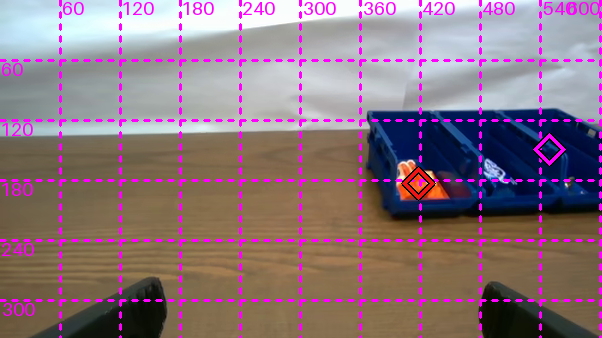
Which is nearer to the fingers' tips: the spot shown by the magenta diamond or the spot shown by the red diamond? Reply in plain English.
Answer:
Closest is the spot shown by the red diamond.
